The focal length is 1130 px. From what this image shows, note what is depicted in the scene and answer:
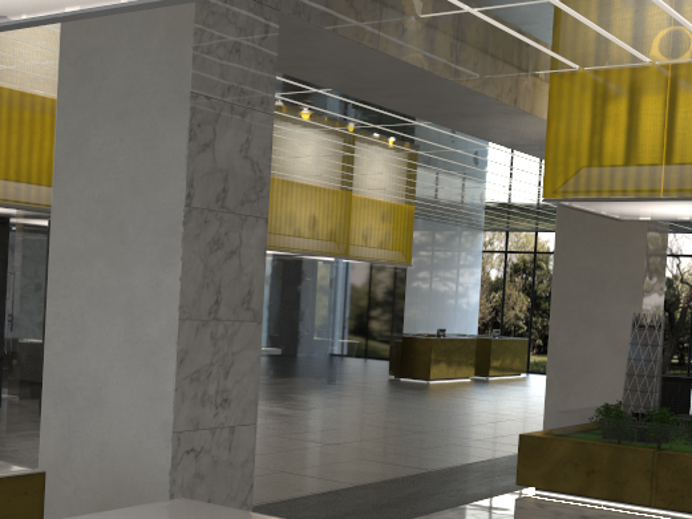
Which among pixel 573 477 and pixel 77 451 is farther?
pixel 573 477

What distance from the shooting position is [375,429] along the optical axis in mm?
23801

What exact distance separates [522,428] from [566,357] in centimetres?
429

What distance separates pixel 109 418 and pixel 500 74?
8.04 metres

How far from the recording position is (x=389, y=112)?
802 inches

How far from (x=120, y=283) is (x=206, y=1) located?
2.63 m

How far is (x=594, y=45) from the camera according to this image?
49.5 ft

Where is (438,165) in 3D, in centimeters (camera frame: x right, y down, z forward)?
(207, -219, 2790)

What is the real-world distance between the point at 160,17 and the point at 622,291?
13.9 m

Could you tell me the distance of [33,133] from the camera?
1892 centimetres

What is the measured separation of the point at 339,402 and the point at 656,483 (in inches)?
546

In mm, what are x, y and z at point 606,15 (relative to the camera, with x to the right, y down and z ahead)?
(2760, -2661, 13562)

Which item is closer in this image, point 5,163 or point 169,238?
point 169,238

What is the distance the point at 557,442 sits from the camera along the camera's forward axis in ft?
55.1

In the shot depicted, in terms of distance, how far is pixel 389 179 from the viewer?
1240 inches

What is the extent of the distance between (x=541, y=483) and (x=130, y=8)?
40.3 feet

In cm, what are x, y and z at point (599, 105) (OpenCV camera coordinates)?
(329, -204, 1647)

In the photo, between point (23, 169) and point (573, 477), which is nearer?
point (573, 477)

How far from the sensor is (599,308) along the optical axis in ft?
73.3

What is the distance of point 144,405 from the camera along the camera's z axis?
10038mm

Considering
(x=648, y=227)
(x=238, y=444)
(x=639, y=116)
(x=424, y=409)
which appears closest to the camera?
(x=238, y=444)

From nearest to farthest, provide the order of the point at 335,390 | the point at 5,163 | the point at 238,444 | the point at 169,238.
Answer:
the point at 169,238 → the point at 238,444 → the point at 5,163 → the point at 335,390

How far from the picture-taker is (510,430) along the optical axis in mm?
25648
